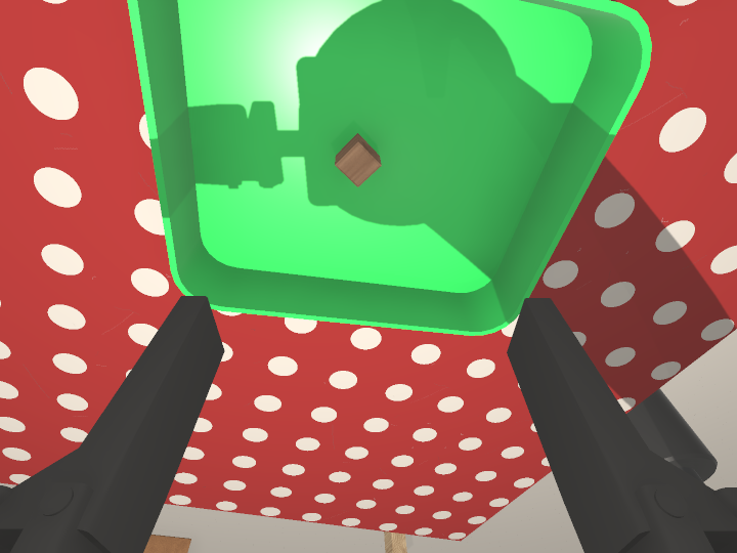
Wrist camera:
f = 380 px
d_depth(the surface at [17, 340], the tray at [440, 126]) (m) = 0.084
straight-line distance the tray at [440, 126] to the cube at [357, 160] (m) = 0.050
the cube at [357, 160] z-depth (m) = 0.198
camera depth of the surface at [70, 1] (m) = 0.171
